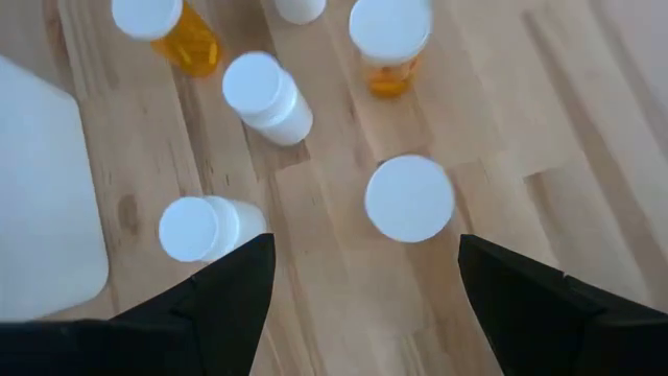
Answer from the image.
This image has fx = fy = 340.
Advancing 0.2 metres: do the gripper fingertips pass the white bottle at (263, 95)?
Yes.
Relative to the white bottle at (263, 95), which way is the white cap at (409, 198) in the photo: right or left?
Right.
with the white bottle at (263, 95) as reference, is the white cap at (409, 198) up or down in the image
Down.
